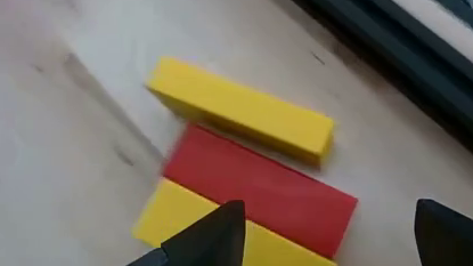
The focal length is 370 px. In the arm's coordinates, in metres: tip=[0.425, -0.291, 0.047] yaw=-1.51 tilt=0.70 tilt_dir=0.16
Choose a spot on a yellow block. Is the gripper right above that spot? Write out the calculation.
Yellow block: pixel (198, 94)
Going straight down, the gripper lands at: (328, 230)
Gap right in the picture ≈ -0.049 m
Gap up in the picture ≈ 0.050 m
Picture right, in the arm's axes = (cos(yaw), sin(yaw)) = (cos(-1.51), sin(-1.51)) = (0.061, -0.998)
Picture up, in the arm's axes = (-sin(yaw), cos(yaw)) = (0.998, 0.061)
Move = gap right × picture right + gap up × picture up = -0.049 × (0.061, -0.998) + 0.050 × (0.998, 0.061) = (0.047, 0.052) m
Goal = tip + move = (0.425, -0.291) + (0.047, 0.052) = (0.472, -0.239) m
Distance to move = √(0.047² + 0.052²) = 0.070 m
Lined up (within 0.02 m)? 0.070 ≥ 0.02, so no
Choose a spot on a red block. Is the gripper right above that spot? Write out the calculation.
Red block: pixel (296, 207)
Going straight down, the gripper lands at: (328, 230)
Gap right in the picture ≈ -0.011 m
Gap up in the picture ≈ 0.009 m
Picture right, in the arm's axes = (cos(yaw), sin(yaw)) = (cos(-1.51), sin(-1.51)) = (0.061, -0.998)
Picture up, in the arm's axes = (-sin(yaw), cos(yaw)) = (0.998, 0.061)
Move = gap right × picture right + gap up × picture up = -0.011 × (0.061, -0.998) + 0.009 × (0.998, 0.061) = (0.008, 0.012) m
Goal = tip + move = (0.425, -0.291) + (0.008, 0.012) = (0.433, -0.279) m
Distance to move = √(0.008² + 0.012²) = 0.014 m
Lined up (within 0.02 m)? 0.014 < 0.02, so yes
